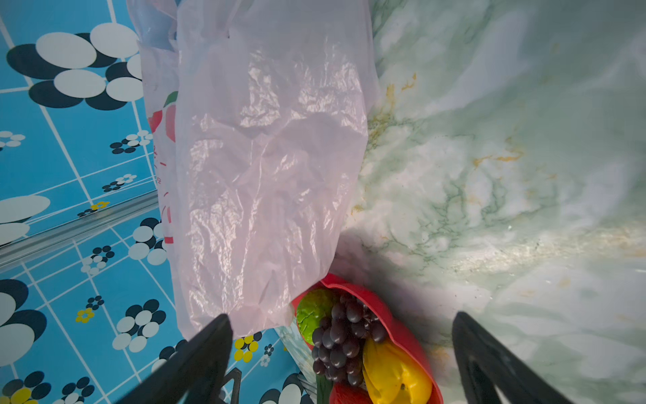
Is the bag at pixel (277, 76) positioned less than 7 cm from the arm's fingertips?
No.
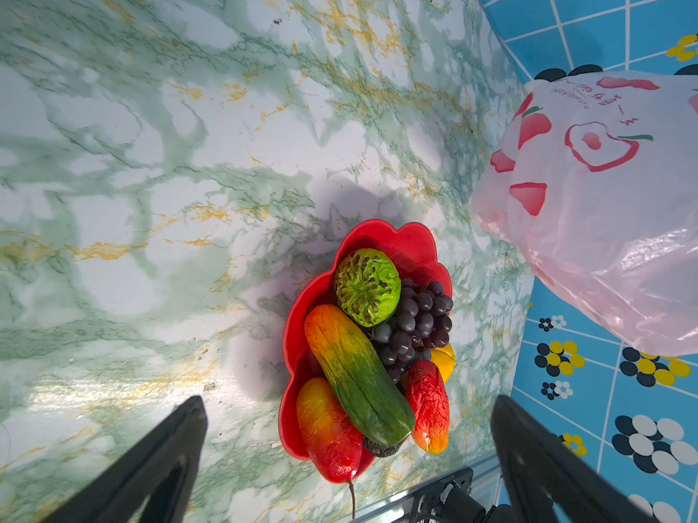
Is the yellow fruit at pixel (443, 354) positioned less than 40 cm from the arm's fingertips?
Yes.
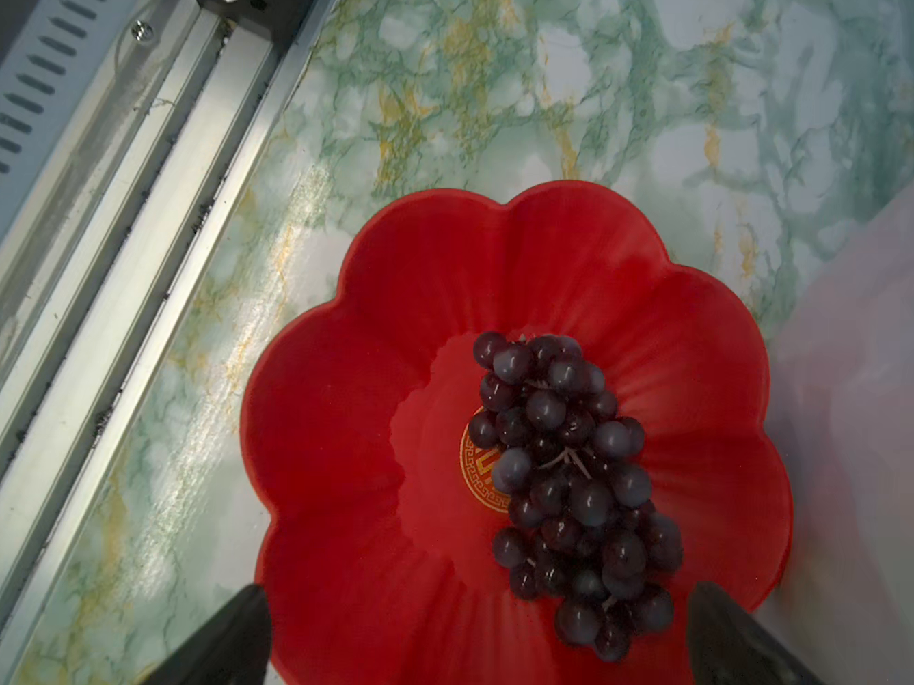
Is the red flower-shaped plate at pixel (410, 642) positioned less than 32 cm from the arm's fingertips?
Yes.
